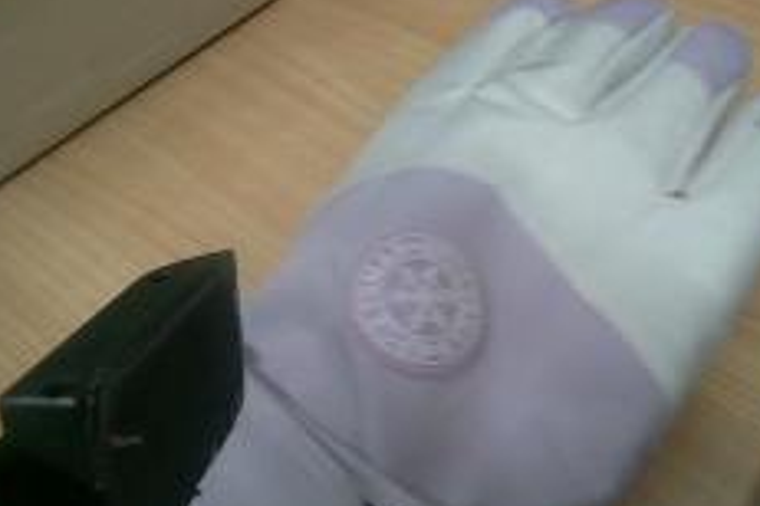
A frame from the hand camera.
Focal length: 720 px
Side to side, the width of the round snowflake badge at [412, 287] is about 2.8 cm.
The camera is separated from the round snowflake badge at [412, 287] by 15.8 cm.
